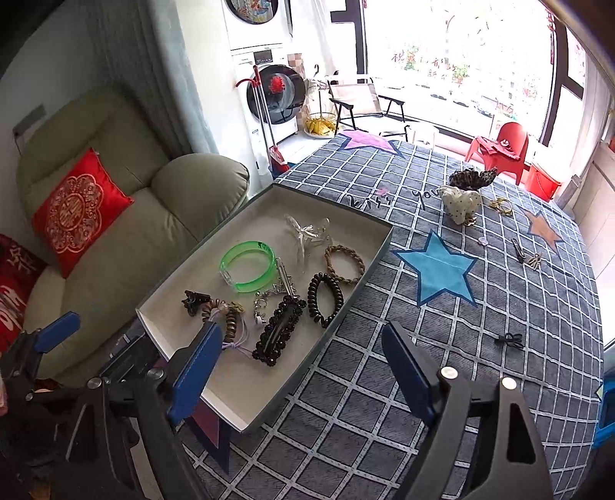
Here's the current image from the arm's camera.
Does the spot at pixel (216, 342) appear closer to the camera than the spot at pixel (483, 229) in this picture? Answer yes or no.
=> yes
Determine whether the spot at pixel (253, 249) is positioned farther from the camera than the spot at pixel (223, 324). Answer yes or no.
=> yes
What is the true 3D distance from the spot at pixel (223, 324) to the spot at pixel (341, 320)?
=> distance from the spot at pixel (223, 324) to the spot at pixel (341, 320) is roughly 13 cm
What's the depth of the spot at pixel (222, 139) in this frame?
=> In camera coordinates, the spot at pixel (222, 139) has a depth of 98 cm.
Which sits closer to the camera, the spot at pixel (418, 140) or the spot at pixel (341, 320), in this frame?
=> Looking at the spot at pixel (418, 140) and the spot at pixel (341, 320), the camera sits closer to the spot at pixel (341, 320).
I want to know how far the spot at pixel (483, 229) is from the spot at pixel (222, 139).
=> The distance of the spot at pixel (483, 229) from the spot at pixel (222, 139) is about 110 cm.
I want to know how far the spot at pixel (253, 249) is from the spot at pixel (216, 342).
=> Going straight from the spot at pixel (253, 249) to the spot at pixel (216, 342) covers 23 cm.
